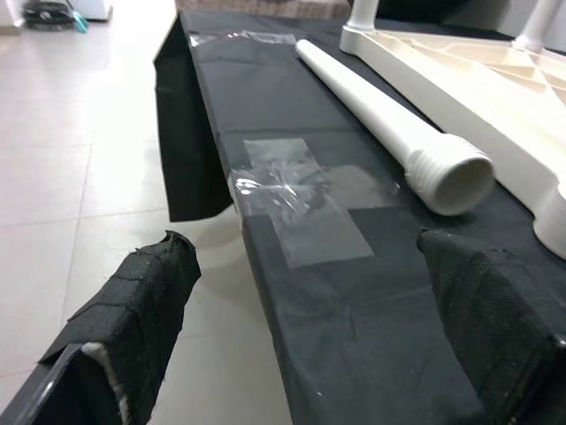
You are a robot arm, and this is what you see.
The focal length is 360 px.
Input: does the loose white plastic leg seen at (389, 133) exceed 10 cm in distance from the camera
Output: yes
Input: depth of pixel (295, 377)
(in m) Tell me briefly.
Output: Pixel (295, 377) has a depth from the camera of 0.154 m.
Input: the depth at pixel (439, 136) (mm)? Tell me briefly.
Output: In this image, the depth of pixel (439, 136) is roughly 251 mm.
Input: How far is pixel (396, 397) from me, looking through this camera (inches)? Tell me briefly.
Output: Pixel (396, 397) sits 5.8 in from the camera.
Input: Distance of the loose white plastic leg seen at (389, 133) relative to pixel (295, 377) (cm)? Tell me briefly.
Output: From pixel (295, 377) to the loose white plastic leg seen at (389, 133) it is 20.8 cm.
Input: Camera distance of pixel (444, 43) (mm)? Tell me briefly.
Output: The depth of pixel (444, 43) is 587 mm.
